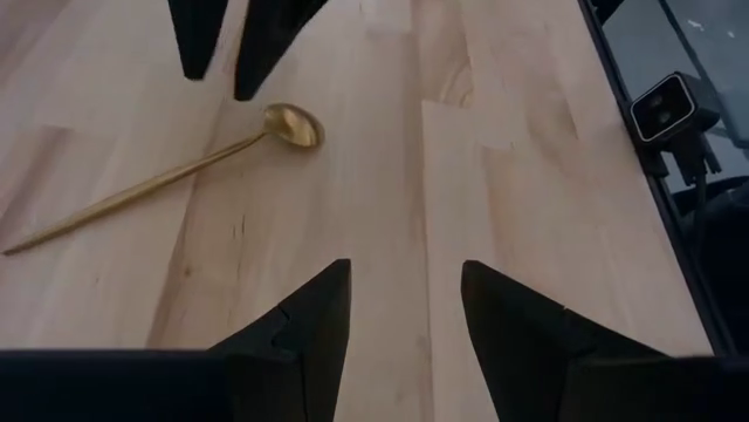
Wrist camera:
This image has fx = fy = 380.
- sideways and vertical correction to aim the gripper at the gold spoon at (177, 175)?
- Jog 4.8 inches left and 0.1 inches up.
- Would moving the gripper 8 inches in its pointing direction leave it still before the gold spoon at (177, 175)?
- no
